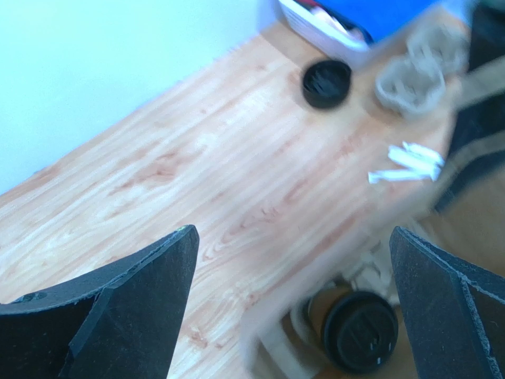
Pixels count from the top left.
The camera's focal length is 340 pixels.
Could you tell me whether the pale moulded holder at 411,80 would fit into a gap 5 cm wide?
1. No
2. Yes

1.

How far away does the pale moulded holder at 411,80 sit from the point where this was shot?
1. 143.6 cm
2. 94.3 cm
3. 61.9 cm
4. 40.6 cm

3.

